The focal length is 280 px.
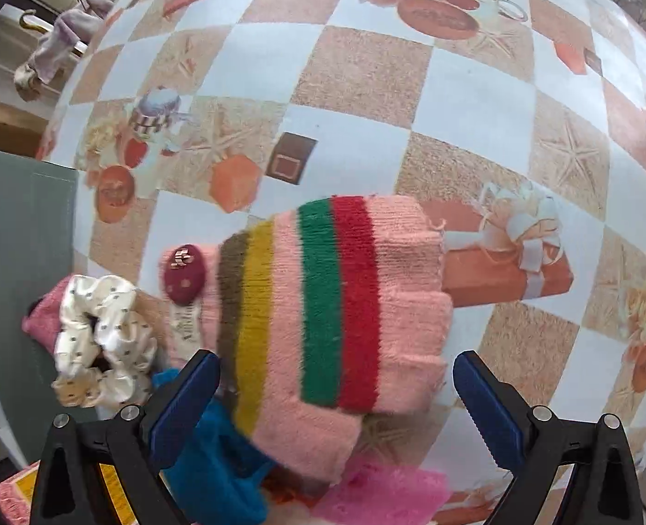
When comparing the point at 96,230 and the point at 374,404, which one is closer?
the point at 374,404

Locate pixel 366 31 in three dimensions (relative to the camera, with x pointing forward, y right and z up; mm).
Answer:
(125, 23, 136)

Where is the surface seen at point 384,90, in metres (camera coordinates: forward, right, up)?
(0.125, 0.031, 0.089)

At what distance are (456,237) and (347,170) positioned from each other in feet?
0.198

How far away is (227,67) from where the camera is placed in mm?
140

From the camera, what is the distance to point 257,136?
0.137 m

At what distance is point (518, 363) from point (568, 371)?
0.043m

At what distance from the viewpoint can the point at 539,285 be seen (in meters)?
0.116

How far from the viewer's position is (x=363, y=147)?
0.129 metres

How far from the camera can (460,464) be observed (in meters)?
0.123

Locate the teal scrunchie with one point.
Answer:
(217,463)

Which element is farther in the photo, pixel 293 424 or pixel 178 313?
pixel 178 313

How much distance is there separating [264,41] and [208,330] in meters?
0.168

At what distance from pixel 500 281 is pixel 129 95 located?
27.7 cm

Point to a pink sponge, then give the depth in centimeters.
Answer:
[383,497], 11.1 centimeters

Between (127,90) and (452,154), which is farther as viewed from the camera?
(127,90)

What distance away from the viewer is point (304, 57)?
13.2cm

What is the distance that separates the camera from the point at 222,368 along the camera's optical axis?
10.6 cm

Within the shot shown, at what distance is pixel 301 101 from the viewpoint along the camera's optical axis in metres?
0.133
